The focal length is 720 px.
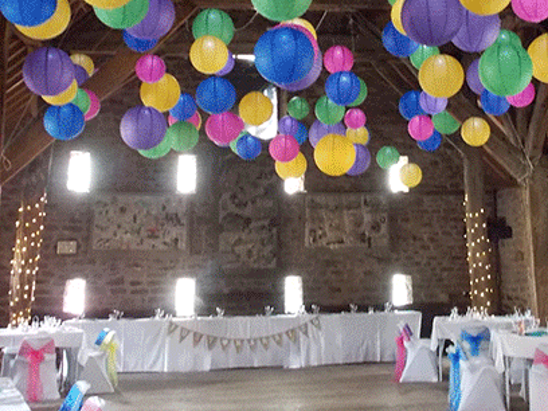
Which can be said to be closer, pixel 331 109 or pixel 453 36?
pixel 453 36

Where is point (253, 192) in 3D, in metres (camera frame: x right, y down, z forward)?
(-0.33, -0.24, 12.74)

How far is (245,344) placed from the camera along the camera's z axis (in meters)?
10.5

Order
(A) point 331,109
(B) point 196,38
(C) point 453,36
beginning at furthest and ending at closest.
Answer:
(A) point 331,109, (B) point 196,38, (C) point 453,36

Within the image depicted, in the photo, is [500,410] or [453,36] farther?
[500,410]

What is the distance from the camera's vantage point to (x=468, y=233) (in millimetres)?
11725

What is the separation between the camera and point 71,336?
8636 mm

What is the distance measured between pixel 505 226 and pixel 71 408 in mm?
9800

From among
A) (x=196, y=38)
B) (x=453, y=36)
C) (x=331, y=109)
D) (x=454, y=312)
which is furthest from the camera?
(x=454, y=312)

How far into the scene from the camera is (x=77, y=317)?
12047mm

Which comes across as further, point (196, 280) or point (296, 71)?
point (196, 280)

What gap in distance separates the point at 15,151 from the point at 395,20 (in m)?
5.37

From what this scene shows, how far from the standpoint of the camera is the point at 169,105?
718cm

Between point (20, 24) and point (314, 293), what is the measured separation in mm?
8701

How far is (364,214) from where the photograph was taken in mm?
12890

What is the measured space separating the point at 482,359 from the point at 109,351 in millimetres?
4364

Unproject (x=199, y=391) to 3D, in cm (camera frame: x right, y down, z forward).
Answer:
(-81, 209, 854)

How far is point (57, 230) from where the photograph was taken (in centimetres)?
1241

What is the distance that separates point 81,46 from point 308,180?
190 inches

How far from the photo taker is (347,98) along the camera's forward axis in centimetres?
679

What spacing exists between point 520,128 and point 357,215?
4787 millimetres

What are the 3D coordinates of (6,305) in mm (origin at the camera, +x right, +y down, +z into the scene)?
(-4019, 1486, 11772)

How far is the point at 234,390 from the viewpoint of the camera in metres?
8.56
